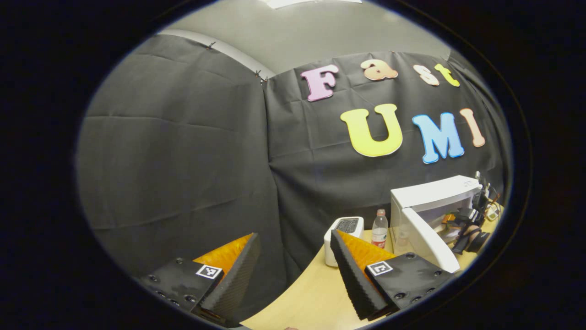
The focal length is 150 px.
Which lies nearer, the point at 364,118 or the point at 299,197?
the point at 364,118

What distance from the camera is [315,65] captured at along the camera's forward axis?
37.15 inches

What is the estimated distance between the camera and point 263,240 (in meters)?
0.708

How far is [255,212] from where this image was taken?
0.719 meters

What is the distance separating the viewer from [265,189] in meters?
0.833

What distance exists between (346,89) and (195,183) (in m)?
1.060

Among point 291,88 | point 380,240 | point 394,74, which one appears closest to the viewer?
point 380,240

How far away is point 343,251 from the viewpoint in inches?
3.80

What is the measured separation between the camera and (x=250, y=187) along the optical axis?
0.739 metres

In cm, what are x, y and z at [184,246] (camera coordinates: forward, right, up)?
(36.4, -42.4, -35.4)

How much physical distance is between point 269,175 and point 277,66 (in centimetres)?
253.3

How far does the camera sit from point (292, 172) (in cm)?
89.4

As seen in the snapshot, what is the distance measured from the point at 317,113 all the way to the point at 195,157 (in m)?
0.753

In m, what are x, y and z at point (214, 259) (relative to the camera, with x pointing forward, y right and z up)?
(0.079, -0.061, -0.081)

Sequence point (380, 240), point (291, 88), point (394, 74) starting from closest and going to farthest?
point (380, 240) → point (394, 74) → point (291, 88)

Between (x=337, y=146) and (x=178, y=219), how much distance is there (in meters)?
0.873

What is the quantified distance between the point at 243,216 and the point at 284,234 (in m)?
0.432

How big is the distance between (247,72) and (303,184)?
3.581ft

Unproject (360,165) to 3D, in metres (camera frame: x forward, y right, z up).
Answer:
(0.739, 0.366, 0.008)

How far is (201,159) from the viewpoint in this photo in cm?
53.6

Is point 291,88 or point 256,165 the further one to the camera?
point 291,88

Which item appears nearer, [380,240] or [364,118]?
[380,240]

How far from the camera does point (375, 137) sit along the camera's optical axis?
2.348ft
